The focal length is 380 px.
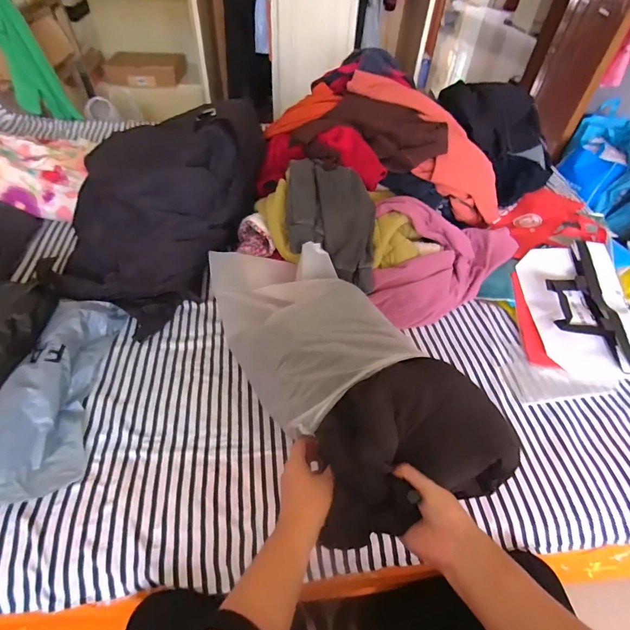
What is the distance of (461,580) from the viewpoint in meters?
0.396

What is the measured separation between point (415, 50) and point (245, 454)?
2045 mm

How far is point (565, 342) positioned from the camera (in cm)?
82.3

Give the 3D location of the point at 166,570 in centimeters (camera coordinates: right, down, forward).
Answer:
(-21.4, 36.8, 54.5)

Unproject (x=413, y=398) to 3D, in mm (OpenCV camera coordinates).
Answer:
(124, 105, 478)

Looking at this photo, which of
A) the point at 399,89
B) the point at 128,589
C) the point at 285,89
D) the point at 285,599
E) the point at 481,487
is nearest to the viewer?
the point at 285,599

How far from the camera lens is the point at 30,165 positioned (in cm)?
105.9

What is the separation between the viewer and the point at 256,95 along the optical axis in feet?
6.469

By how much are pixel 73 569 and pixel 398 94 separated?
1.150 meters

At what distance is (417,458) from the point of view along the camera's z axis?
472 millimetres

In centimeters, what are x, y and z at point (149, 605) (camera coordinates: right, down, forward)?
(-22.8, 40.1, 52.2)

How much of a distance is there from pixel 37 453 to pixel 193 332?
354 mm

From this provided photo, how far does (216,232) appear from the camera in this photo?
2.799ft

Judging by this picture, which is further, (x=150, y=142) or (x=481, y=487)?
(x=150, y=142)

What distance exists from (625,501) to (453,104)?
0.992 m

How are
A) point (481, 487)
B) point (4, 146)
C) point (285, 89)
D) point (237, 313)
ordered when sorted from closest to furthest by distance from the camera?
point (481, 487), point (237, 313), point (4, 146), point (285, 89)

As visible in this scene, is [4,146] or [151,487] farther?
[4,146]

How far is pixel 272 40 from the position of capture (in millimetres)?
1765

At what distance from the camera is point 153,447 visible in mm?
662

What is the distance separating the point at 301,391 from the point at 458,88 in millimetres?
986

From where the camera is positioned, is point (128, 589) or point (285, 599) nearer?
point (285, 599)

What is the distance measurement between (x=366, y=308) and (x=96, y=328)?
22.67 inches

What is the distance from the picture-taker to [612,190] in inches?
69.46
